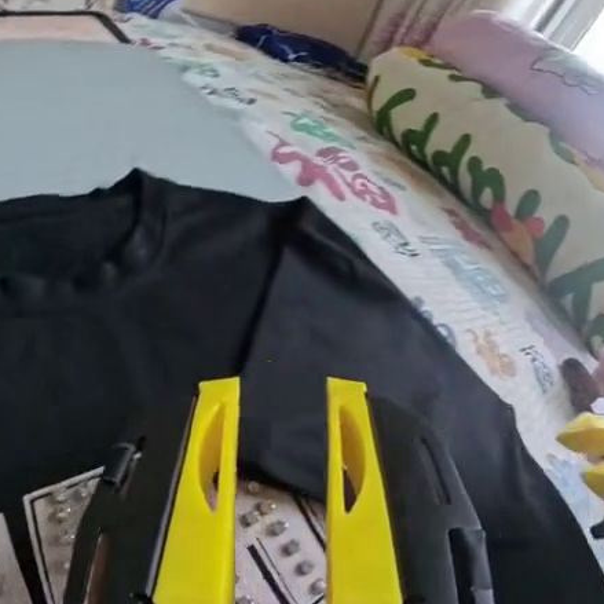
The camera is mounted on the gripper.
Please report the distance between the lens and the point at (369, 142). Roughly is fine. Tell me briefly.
The z-distance from the camera to the point at (369, 142) is 127 cm.
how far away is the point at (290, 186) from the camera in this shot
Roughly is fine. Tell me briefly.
Seen from the camera, the point at (290, 186) lies at a depth of 68 cm.
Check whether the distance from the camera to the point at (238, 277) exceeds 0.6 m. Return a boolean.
False
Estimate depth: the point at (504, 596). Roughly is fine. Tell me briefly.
The point at (504, 596) appears at a camera distance of 27 cm.
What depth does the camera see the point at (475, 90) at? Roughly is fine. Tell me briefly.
The distance between the lens and the point at (475, 90) is 124 cm.
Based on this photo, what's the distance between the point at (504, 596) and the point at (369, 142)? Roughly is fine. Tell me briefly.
The distance separating the point at (504, 596) and the point at (369, 142) is roughly 129 cm.
